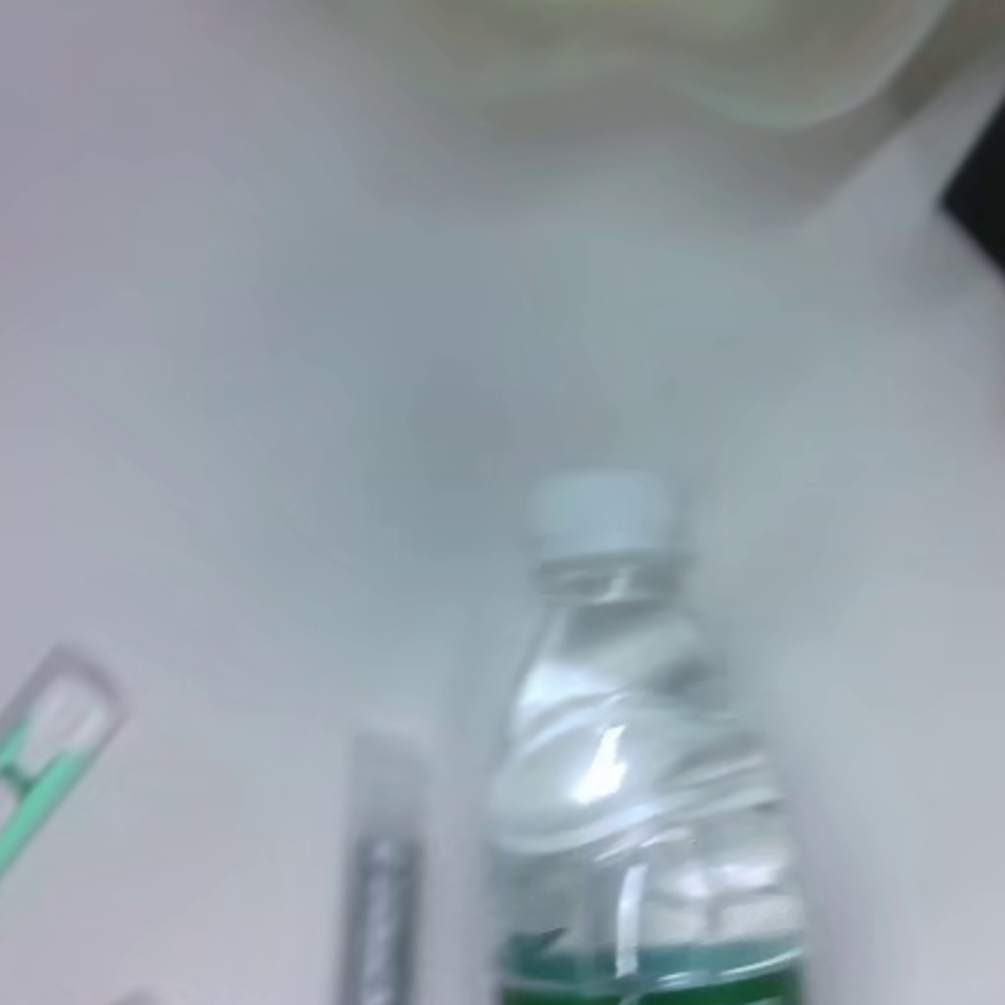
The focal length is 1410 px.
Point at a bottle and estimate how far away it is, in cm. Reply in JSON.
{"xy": [644, 880], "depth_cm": 25.9}
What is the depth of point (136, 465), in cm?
31.4
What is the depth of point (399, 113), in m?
0.330
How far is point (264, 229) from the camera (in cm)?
32.4
